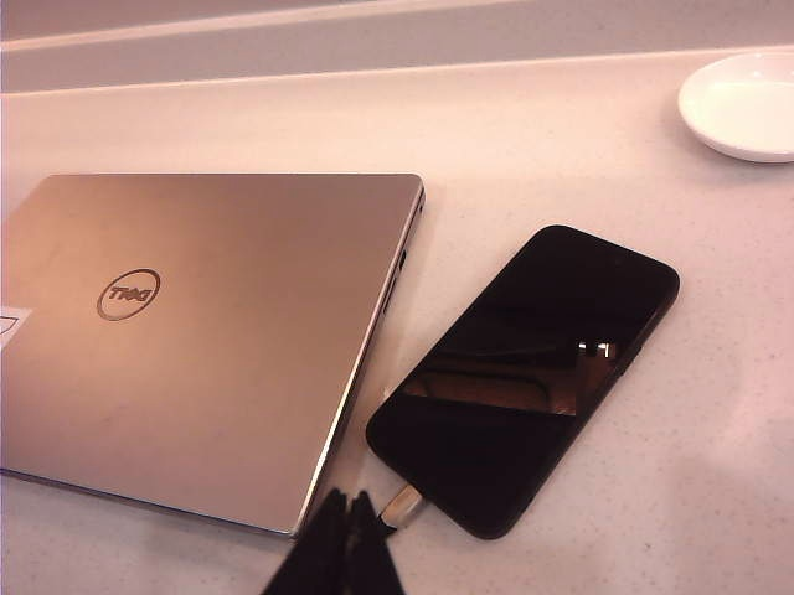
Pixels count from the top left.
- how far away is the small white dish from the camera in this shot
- Roughly 36.4 cm
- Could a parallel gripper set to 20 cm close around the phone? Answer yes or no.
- Yes
